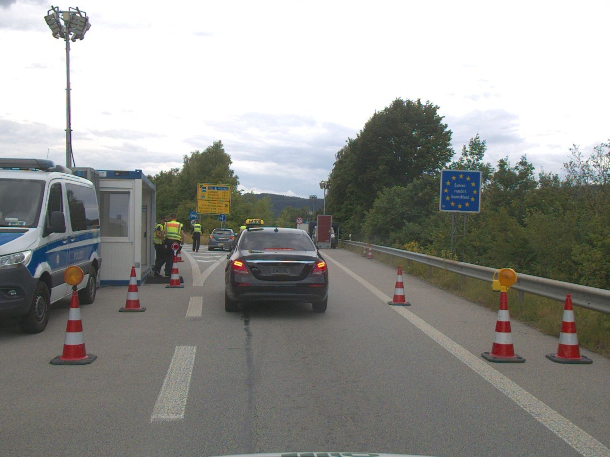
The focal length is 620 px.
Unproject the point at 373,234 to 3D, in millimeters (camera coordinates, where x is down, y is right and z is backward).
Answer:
(331, 3968, -35519)

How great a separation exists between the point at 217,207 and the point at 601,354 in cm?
5497

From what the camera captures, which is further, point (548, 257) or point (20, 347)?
point (548, 257)

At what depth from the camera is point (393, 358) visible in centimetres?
725

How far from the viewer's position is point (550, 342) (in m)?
8.44

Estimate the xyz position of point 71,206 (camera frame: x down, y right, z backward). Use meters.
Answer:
(-0.33, -3.73, -9.80)

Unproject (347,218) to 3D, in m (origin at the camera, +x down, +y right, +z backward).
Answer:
(-1.10, 4.73, -67.67)

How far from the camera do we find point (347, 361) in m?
7.02

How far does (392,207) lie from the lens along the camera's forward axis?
34.2 meters

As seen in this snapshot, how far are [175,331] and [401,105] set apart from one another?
4617cm

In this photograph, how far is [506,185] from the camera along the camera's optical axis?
75.6 ft

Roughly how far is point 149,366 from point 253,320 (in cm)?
344

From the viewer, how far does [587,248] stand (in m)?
13.7

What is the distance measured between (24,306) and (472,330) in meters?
6.43

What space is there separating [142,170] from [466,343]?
993cm

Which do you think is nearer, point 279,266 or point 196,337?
point 196,337

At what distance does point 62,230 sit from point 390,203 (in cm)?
2659

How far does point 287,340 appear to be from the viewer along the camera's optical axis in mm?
8399

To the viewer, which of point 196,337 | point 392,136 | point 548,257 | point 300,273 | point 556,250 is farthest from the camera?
point 392,136

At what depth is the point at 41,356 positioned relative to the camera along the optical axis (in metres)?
7.07

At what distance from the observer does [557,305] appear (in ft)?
35.8

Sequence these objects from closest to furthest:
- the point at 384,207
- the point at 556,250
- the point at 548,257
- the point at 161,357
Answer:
the point at 161,357, the point at 556,250, the point at 548,257, the point at 384,207

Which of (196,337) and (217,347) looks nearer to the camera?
(217,347)
